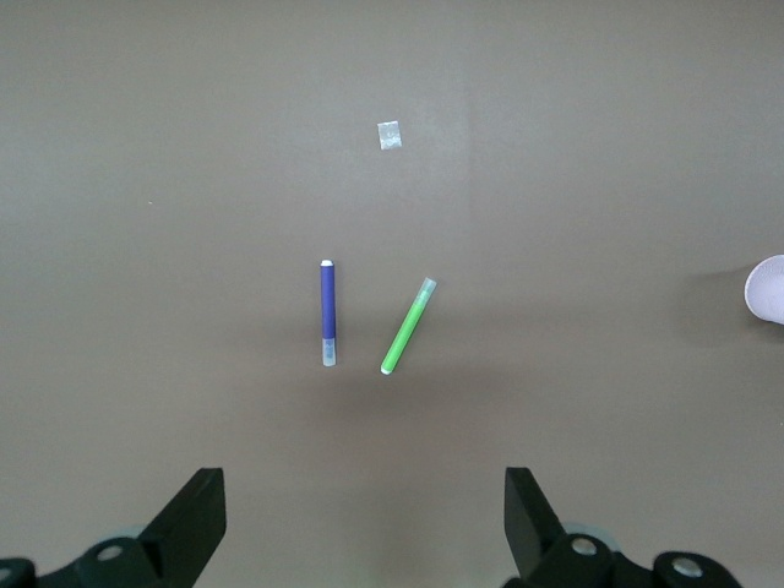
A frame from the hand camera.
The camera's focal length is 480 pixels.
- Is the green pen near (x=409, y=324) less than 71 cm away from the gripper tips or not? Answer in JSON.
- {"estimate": true}
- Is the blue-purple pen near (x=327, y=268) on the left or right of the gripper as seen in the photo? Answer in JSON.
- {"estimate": "left"}
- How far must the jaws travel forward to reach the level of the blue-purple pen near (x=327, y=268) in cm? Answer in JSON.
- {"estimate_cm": 41.7}
